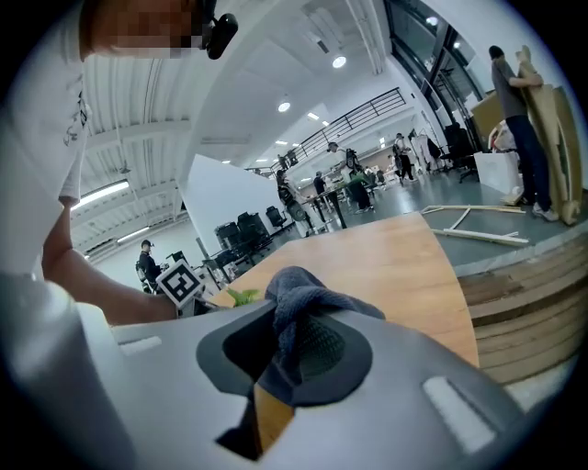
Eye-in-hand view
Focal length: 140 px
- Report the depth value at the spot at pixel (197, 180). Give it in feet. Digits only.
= 10.4
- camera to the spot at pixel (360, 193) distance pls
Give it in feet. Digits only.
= 9.3
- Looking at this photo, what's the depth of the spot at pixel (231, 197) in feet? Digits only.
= 13.2
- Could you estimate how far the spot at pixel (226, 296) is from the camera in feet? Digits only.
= 2.2
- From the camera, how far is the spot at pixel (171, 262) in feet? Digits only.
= 7.5
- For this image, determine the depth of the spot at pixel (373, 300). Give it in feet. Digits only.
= 1.0
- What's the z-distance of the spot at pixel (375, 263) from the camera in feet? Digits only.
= 1.4
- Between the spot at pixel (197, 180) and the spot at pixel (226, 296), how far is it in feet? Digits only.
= 12.2
